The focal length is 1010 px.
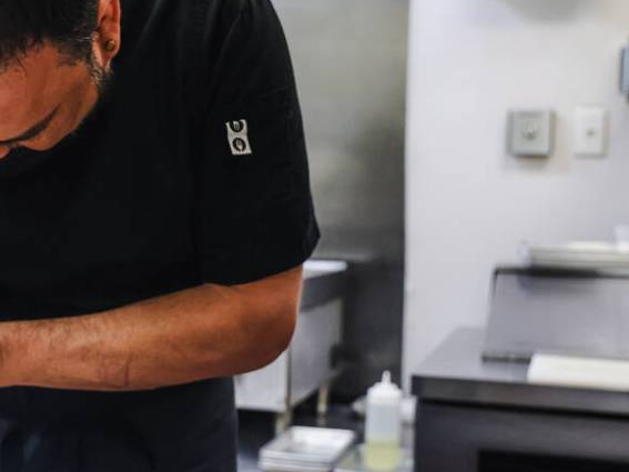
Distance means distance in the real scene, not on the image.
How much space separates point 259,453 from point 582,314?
0.83 metres

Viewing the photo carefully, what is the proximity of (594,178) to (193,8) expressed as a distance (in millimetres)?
1702

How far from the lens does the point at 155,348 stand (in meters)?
1.27

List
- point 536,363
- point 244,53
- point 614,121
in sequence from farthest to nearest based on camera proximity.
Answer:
point 614,121 > point 536,363 > point 244,53

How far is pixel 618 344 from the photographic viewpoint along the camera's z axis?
2.27 m

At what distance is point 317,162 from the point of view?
298 cm

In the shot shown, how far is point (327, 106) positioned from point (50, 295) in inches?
65.0

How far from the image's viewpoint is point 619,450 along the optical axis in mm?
2022

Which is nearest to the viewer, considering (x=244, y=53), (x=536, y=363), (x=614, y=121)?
(x=244, y=53)

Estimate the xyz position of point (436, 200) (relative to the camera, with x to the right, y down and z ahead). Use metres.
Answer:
(0.34, -0.10, 2.90)

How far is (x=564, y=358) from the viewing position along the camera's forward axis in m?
2.24

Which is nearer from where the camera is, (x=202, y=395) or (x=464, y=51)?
(x=202, y=395)

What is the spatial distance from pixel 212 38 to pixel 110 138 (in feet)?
0.63

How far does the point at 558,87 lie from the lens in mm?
2799

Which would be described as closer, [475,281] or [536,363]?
[536,363]

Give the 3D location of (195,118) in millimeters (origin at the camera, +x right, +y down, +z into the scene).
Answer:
(-162, -160, 1369)

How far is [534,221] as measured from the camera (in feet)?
9.28

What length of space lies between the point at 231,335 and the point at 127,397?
0.75 feet

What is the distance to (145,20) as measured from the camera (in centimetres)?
136

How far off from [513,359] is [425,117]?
0.88 metres

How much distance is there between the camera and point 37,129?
112cm

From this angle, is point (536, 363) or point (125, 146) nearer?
point (125, 146)

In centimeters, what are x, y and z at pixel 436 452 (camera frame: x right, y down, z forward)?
(25, 45, 210)
